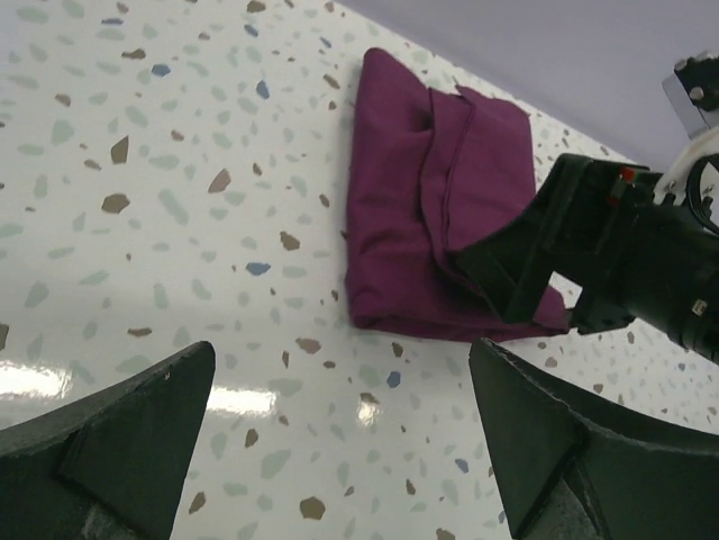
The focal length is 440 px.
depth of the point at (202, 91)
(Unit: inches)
approximately 14.9 inches
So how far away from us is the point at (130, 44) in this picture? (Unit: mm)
approximately 360 millimeters
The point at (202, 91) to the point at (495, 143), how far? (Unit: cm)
approximately 30.5 centimeters
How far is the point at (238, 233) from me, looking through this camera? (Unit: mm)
approximately 346 millimeters
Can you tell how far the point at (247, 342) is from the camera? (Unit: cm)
approximately 31.8 centimeters
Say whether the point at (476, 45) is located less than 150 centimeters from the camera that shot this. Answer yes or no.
yes
